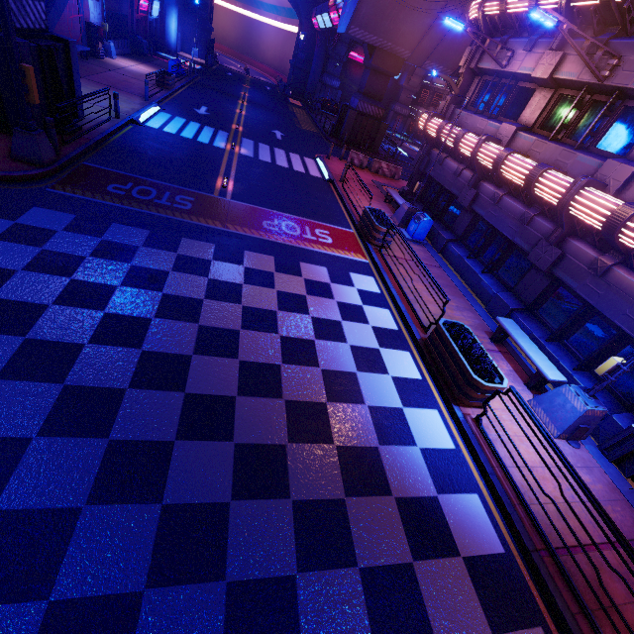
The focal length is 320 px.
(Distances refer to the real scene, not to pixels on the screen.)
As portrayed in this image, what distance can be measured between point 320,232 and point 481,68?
10.8 metres

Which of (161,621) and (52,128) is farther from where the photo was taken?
(52,128)

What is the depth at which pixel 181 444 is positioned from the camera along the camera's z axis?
5.00 metres

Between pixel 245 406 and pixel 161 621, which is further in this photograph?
pixel 245 406

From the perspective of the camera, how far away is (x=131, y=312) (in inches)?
263

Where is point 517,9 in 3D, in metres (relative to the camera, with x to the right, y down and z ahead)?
(7.52, -11.54, 11.89)

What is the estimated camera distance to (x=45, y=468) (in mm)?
4223

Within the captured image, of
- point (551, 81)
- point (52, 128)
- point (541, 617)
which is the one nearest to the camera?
point (541, 617)

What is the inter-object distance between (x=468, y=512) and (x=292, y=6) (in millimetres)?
66222

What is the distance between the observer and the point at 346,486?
5.32 metres

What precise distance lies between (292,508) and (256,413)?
5.56 ft

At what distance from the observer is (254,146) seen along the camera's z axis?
1986 centimetres

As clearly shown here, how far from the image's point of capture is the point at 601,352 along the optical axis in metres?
8.70

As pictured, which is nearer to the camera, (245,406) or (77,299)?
(245,406)

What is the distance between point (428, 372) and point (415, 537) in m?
4.06

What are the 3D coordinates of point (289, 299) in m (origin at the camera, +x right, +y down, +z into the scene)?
(-0.76, -0.48, 8.81)

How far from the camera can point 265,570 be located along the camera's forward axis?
4.14m

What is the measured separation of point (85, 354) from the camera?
564 cm

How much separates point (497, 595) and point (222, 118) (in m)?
27.6

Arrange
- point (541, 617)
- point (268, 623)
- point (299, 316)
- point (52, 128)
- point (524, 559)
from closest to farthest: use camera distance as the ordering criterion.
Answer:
point (268, 623) < point (541, 617) < point (524, 559) < point (299, 316) < point (52, 128)

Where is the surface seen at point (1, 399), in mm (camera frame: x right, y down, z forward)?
(-4650, 1219, 4672)

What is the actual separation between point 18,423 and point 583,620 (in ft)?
28.8

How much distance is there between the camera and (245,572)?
4062 millimetres
